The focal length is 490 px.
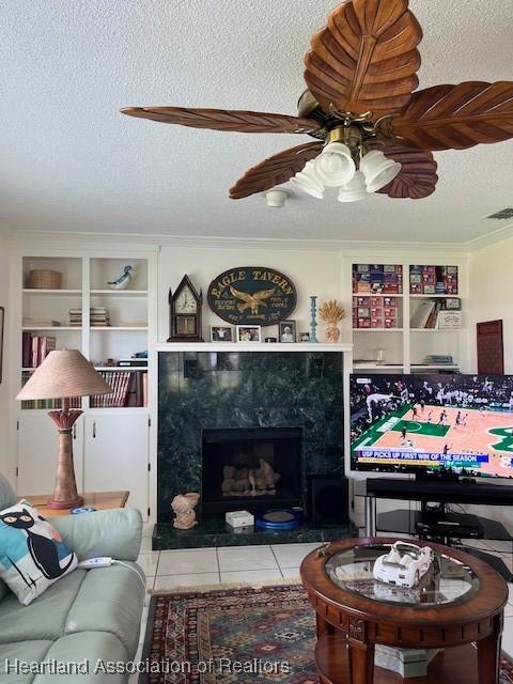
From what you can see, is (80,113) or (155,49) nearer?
(155,49)

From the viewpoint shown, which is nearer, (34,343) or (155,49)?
(155,49)

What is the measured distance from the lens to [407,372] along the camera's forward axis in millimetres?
4449

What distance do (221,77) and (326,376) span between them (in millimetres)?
2914

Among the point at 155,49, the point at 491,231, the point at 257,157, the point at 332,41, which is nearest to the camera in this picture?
the point at 332,41

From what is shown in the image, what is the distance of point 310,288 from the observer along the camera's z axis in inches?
173

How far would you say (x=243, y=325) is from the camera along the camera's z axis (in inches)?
169

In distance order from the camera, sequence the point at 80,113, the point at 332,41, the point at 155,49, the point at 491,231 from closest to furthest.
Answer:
1. the point at 332,41
2. the point at 155,49
3. the point at 80,113
4. the point at 491,231

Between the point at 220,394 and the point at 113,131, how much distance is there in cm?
246

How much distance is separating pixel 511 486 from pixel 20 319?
4.02 meters

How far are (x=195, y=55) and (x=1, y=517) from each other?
2.02 m

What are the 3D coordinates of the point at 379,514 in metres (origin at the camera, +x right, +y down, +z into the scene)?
(0.98, 1.37, 3.88)

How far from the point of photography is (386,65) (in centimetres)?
110

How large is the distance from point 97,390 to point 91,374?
4.3 inches

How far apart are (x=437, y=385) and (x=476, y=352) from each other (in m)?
0.97

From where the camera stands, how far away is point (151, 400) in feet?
13.5

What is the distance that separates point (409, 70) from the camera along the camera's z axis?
1.11m

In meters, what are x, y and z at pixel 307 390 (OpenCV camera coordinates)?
(0.45, 0.43, 4.28)

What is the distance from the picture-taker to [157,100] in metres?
1.96

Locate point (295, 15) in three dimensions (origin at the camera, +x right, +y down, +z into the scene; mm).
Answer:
(119, -996, 1486)

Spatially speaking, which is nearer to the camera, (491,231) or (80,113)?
(80,113)

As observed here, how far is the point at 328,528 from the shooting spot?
3973mm

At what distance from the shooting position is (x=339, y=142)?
4.55 feet
